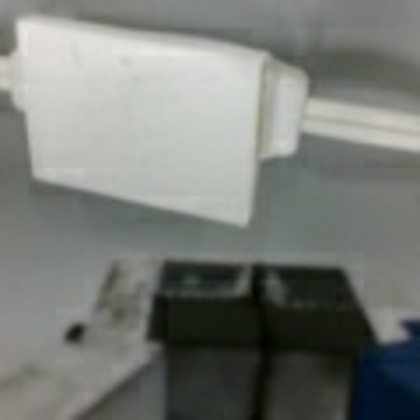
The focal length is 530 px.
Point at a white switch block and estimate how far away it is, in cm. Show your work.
Location: (148, 124)
Edge pixels: (130, 202), (167, 38)
Size in pixels = √((167 − 130)² + (202 − 38)²) = 168 px
Real size ≈ 3.0 cm
Depth = focal length × real size / size in pixels = 530 × 3.0 / 168 = 9.5 cm
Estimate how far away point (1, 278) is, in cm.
14.3
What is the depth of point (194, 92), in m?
0.09
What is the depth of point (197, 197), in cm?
9.7
